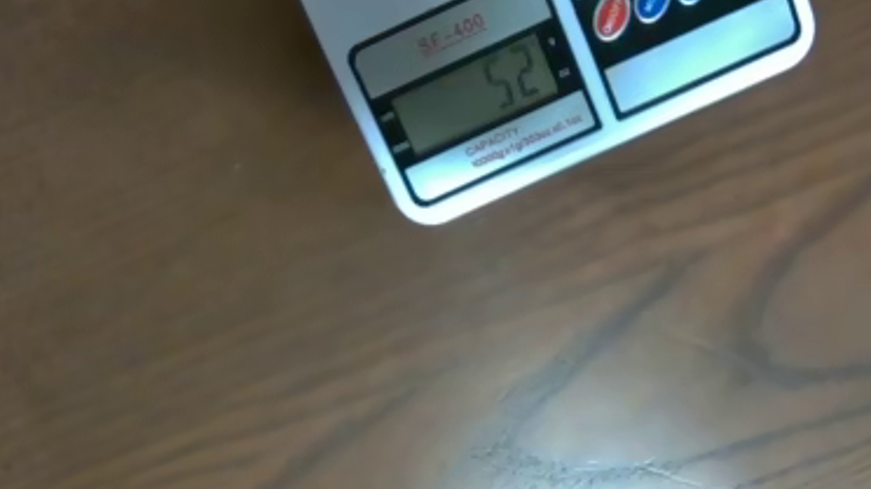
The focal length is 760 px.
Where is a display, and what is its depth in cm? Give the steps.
Location: (499, 85)
Endpoints: (403, 128), (546, 63)
Apparent span = sqrt((546 - 403)**2 + (128 - 63)**2) = 157 px
Physical span ~ 5.1 cm
Depth = focal length * physical span / apparent span = 760 * 5.1 / 157 = 24.7 cm
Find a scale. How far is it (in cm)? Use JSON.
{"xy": [520, 45], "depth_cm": 24.6}
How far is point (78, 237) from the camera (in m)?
0.272
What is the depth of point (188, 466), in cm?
28.4
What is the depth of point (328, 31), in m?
0.242
